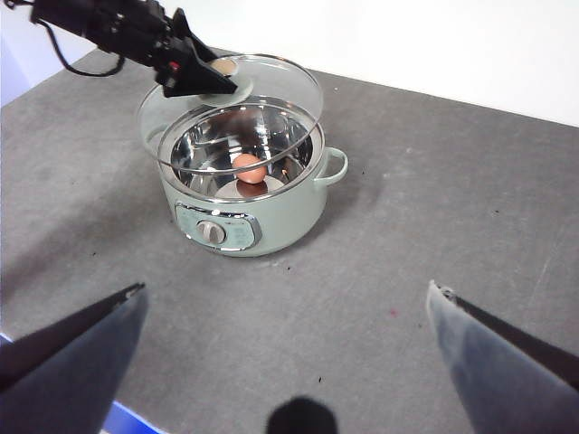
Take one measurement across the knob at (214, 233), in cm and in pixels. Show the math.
Physical size ≈ 4.0 cm
Edge pixels: (197, 225), (224, 239)
Size in the image = √((224 - 197)² + (239 - 225)²) = 30 px
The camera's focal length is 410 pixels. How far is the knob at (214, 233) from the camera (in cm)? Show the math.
Distance from the camera = focal length × physical size / size in the image = 410 × 4.0 / 30 = 54.7 cm
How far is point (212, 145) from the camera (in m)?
0.64
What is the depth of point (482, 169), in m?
0.71
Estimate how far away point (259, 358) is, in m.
0.51
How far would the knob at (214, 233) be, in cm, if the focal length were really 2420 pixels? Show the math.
Distance from the camera = focal length × physical size / size in the image = 2420 × 4.0 / 30 = 322.7 cm
